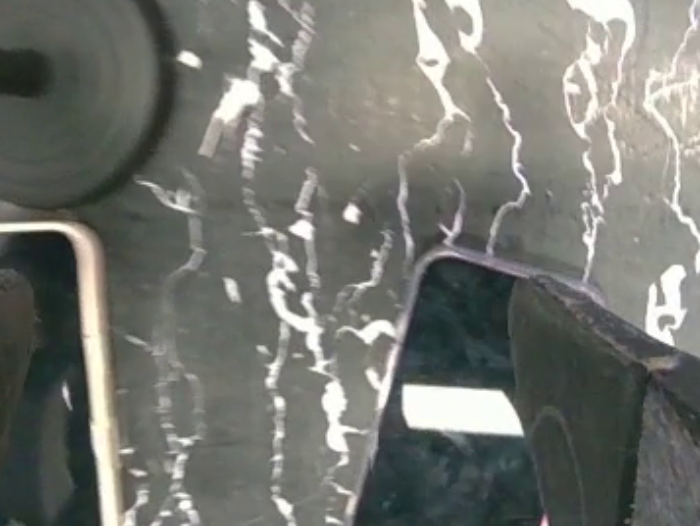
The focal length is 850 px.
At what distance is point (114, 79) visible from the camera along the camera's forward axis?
32.9 centimetres

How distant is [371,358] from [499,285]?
61 mm

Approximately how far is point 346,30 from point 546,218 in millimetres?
105

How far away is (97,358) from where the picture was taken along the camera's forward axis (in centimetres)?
35.6

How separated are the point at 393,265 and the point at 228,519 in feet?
0.432

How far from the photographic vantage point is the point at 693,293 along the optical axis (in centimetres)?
32.1

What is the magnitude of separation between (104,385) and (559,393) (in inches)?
10.72

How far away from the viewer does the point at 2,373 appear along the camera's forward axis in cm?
13.5

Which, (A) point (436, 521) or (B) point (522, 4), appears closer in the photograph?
(B) point (522, 4)

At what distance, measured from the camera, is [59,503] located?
373 mm

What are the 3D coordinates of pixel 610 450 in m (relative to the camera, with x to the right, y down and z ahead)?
(0.031, 0.022, 0.104)

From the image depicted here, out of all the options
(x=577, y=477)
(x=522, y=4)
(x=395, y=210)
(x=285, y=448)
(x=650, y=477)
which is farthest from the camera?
(x=285, y=448)

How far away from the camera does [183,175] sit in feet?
1.137

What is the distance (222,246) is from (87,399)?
8.8 cm

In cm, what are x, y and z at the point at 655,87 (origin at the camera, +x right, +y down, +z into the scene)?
(11.1, -6.4, 30.9)

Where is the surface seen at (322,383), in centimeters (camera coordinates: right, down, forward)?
(-1.2, 4.8, 35.2)

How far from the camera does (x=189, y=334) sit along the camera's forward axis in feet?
1.176

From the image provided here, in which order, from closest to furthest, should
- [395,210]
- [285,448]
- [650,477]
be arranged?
[650,477]
[395,210]
[285,448]

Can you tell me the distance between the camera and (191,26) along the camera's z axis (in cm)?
33.5

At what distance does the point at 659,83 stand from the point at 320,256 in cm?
14.3

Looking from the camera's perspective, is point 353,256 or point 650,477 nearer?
point 650,477

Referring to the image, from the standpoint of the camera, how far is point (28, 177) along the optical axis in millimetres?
343

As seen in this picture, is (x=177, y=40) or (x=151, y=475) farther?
(x=151, y=475)
